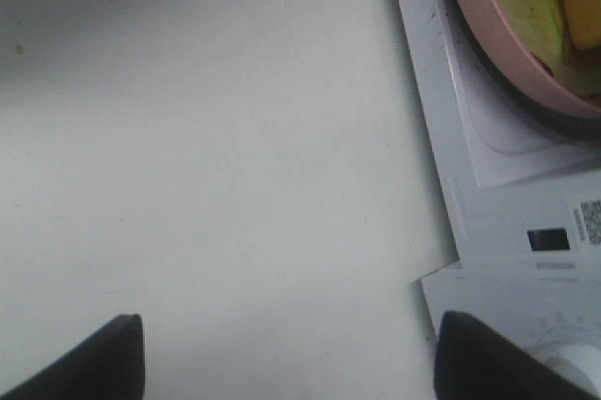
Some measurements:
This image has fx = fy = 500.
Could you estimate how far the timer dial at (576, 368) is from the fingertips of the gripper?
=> Looks like 154 mm.
